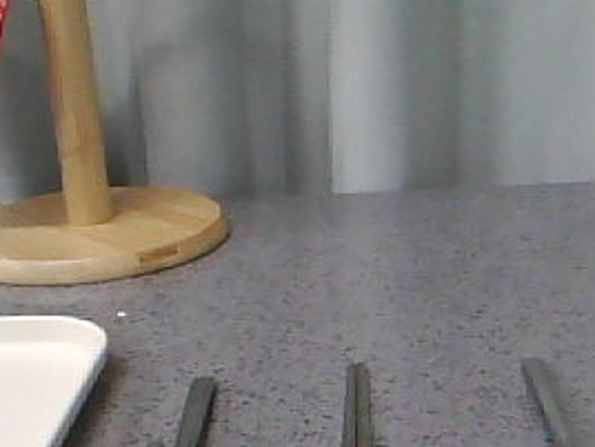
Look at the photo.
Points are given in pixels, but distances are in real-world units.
### Can you measure the spot at pixel x=145, y=54 to the spot at pixel x=34, y=67?
Around 7.1 cm, point to point.

### In terms of distance to the camera, which is greater: the spot at pixel x=116, y=270 or the spot at pixel x=192, y=170?
Looks like the spot at pixel x=192, y=170.

### Measure the spot at pixel x=520, y=18 to the spot at pixel x=367, y=272, straight line.
Straight line: 21.3 cm.

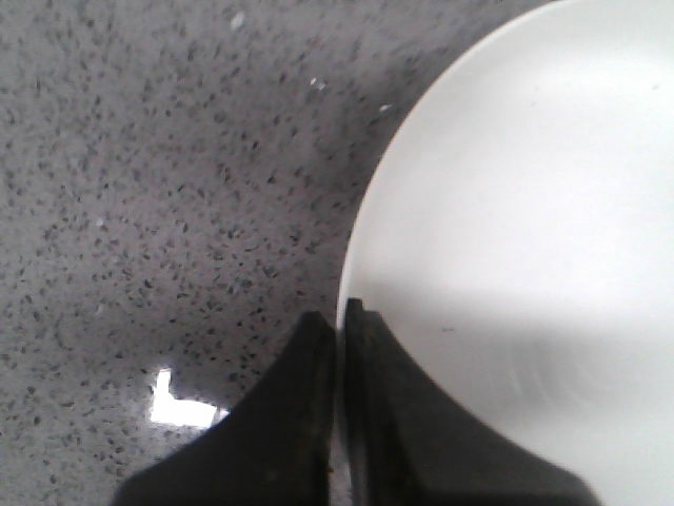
### Can you measure the spot at pixel x=353, y=336 to the spot at pixel x=646, y=385?
Around 11.9 cm, point to point.

### In terms of distance to the camera, which is greater: the spot at pixel x=509, y=317 or the spot at pixel x=353, y=336?
Looks like the spot at pixel x=509, y=317.

### Measure the spot at pixel x=183, y=273 to the spot at pixel x=509, y=317, straight line.
Straight line: 10.8 cm.

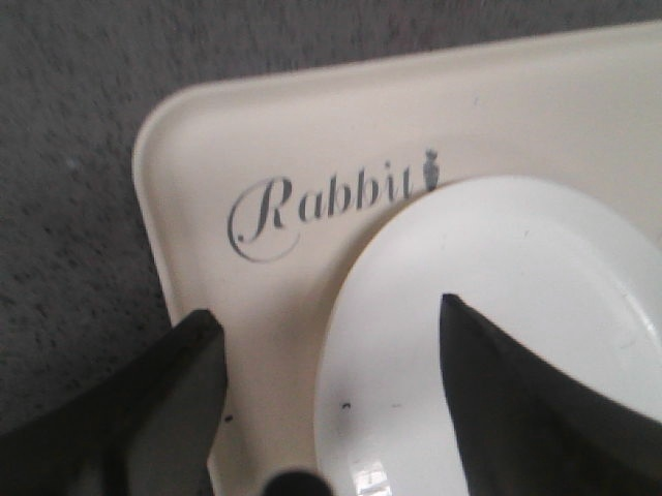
### Can you measure the spot at pixel x=157, y=277 to the spot at pixel x=28, y=243?
Around 4.5 cm, point to point.

### In terms of distance to the camera, which is greater: the spot at pixel x=137, y=454 or the spot at pixel x=307, y=282?
Looks like the spot at pixel x=307, y=282.

### Measure the spot at pixel x=307, y=282 to the spot at pixel x=577, y=481, straight line.
Straight line: 14.2 cm.

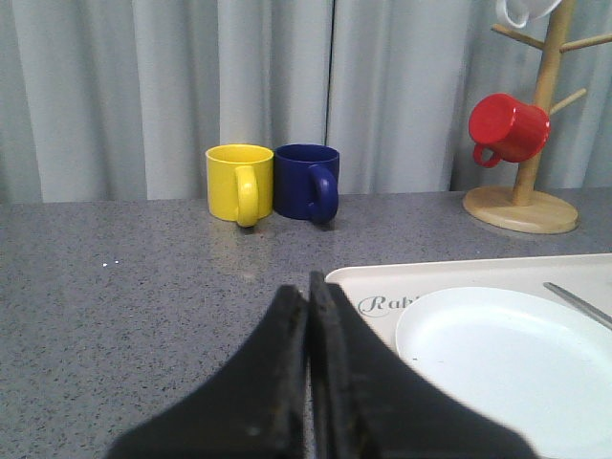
### Can you measure the spot at pixel x=120, y=363 to the spot at pixel x=578, y=170?
Around 73.4 cm, point to point.

### In terms of distance to the camera, which is greater: the spot at pixel x=578, y=170 or the spot at pixel x=221, y=229?
Looks like the spot at pixel x=578, y=170.

### Measure the spot at pixel x=7, y=261 to the spot at pixel x=293, y=176, straight line.
Straight line: 33.1 cm.

